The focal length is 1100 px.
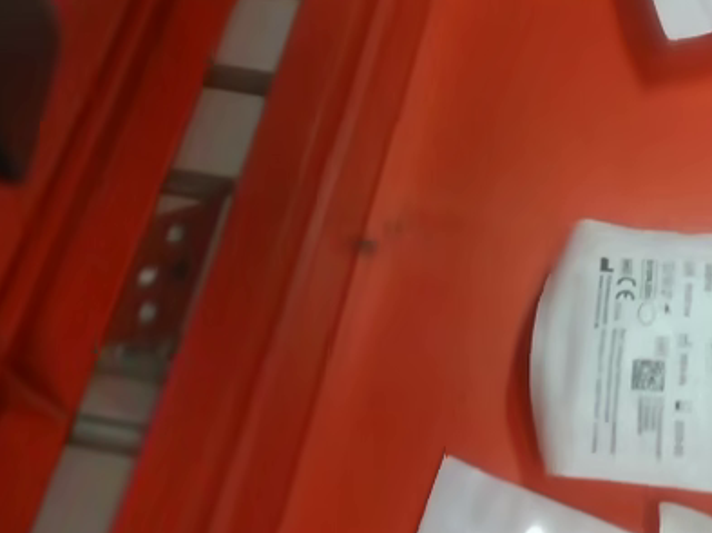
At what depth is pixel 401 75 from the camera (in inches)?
13.51

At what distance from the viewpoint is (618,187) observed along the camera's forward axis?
336mm

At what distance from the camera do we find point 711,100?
345 mm

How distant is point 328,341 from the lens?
1.040 feet

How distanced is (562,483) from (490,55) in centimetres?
14.0

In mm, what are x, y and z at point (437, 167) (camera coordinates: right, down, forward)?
(25, -31, 343)

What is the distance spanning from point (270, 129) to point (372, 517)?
0.362 ft

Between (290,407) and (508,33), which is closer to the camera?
(290,407)

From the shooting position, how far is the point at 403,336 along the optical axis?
0.324 m

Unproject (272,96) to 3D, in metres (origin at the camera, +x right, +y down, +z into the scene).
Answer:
(-0.020, -0.042, 0.272)

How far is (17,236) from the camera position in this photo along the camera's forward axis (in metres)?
0.260

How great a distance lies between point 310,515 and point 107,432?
0.063 metres

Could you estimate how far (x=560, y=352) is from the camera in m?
0.294

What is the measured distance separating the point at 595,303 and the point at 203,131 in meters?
0.137

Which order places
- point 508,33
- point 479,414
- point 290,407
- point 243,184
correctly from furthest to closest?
point 508,33 → point 479,414 → point 290,407 → point 243,184

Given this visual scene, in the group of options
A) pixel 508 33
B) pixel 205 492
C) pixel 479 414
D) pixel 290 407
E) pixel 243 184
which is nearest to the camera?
pixel 205 492

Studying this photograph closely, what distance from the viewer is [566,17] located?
1.181ft

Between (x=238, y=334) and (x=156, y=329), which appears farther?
(x=156, y=329)

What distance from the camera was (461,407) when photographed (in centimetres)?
31.5

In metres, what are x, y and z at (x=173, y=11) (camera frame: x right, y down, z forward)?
(-0.059, -0.082, 0.360)

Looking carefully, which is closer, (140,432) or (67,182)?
(67,182)

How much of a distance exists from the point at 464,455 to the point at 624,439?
0.048 meters

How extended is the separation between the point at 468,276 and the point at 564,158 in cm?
5.0
